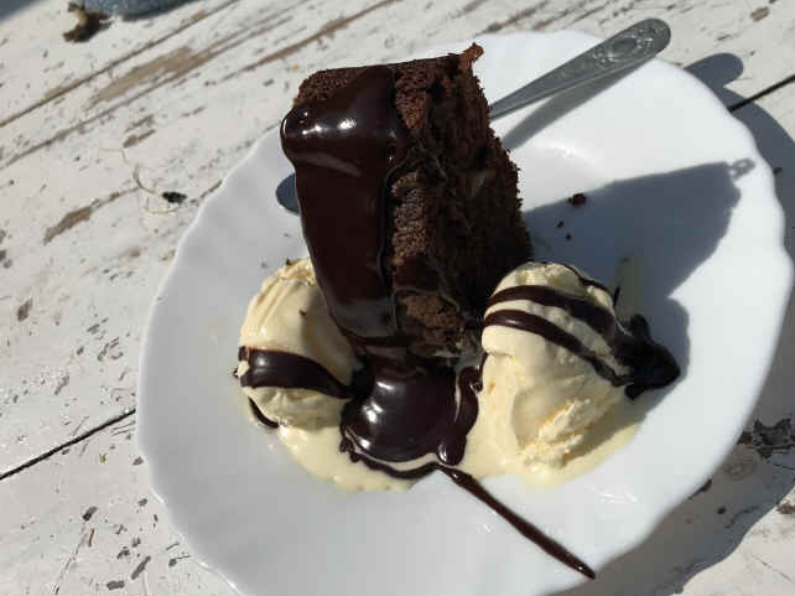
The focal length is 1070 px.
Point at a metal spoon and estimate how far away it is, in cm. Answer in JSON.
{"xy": [557, 81], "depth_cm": 36.6}
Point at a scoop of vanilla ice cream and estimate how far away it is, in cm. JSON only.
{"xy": [546, 369], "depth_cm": 28.8}
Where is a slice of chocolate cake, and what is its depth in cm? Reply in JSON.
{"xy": [404, 202], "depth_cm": 29.3}
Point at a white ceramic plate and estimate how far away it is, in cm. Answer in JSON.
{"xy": [435, 528], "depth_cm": 29.0}
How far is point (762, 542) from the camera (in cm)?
27.0
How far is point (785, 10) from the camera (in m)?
0.372
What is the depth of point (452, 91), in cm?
29.4
